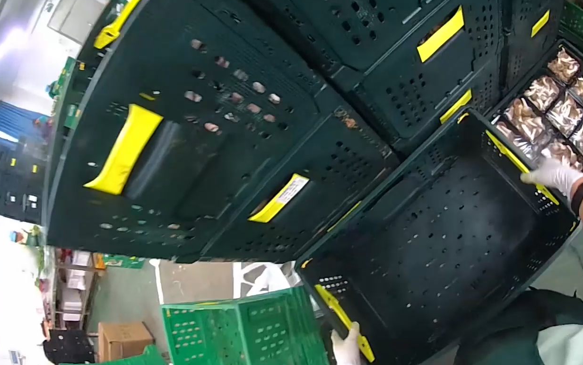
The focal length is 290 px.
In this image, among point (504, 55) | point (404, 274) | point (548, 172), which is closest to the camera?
point (548, 172)

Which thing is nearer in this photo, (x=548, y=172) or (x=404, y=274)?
(x=548, y=172)

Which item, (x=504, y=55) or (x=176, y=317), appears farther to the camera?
(x=176, y=317)

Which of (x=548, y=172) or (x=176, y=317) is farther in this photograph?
(x=176, y=317)

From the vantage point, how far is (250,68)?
28.7 centimetres

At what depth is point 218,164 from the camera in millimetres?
373

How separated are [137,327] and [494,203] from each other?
334.3 cm

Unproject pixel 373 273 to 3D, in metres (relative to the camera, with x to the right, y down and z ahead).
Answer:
(0.259, 0.298, 0.892)

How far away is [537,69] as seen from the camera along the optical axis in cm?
68.9

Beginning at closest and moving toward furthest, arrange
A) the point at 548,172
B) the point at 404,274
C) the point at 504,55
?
the point at 548,172 → the point at 504,55 → the point at 404,274

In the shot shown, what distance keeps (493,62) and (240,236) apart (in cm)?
71.3

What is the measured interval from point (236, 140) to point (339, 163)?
0.730 ft

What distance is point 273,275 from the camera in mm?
1629

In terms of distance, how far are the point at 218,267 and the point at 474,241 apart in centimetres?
166.5

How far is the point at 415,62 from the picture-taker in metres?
0.424

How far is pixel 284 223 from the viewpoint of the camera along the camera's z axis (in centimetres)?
57.5

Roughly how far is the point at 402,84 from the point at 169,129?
1.213 ft

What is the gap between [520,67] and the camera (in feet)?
2.093

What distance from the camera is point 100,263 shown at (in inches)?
128.47

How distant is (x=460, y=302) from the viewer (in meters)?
0.726

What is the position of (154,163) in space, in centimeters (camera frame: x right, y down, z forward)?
(-16.3, -2.1, 31.8)

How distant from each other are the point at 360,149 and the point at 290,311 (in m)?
0.504

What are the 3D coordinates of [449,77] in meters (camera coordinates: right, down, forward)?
(0.322, -0.222, 0.514)
